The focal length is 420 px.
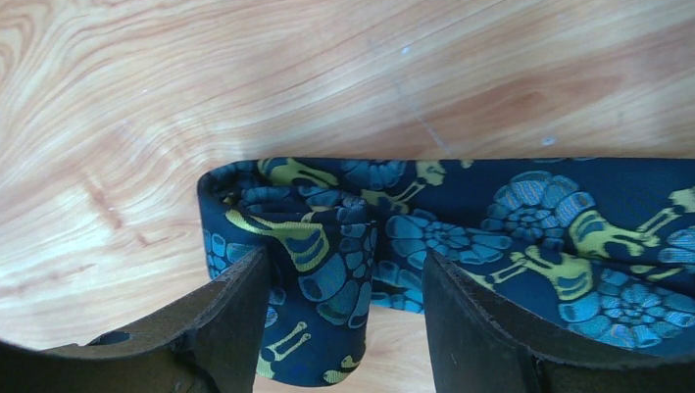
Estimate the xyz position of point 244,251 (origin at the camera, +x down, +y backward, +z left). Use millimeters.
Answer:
(19, -144, 35)

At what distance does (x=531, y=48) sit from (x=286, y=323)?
12.0 cm

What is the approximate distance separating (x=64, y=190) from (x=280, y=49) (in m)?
0.184

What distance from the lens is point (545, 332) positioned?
79 mm

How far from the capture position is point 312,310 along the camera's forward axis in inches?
5.70

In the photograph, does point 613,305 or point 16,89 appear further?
point 16,89

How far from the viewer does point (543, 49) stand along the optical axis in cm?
13.0

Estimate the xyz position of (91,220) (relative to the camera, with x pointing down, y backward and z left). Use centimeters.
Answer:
(1.5, -25.9, 15.7)

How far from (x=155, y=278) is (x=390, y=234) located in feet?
0.541

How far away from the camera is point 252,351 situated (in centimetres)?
11.7

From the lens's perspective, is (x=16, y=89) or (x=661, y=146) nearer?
(x=661, y=146)

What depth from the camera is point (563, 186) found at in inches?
5.31

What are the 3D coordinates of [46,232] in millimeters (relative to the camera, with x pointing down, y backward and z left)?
(25, -286, 204)

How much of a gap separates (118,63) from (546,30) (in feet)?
0.610

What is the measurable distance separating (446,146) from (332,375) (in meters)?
0.093

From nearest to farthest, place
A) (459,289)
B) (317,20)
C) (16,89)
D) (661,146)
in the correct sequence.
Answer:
1. (459,289)
2. (661,146)
3. (317,20)
4. (16,89)

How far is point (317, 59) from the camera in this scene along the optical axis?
16.1cm

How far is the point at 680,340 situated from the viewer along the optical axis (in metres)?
0.128

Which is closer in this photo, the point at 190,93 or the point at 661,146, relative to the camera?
the point at 661,146

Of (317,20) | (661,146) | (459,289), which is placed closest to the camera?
(459,289)

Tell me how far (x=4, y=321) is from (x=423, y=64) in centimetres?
42.9

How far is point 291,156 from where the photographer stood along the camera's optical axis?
7.15 inches

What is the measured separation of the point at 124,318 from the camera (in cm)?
28.5
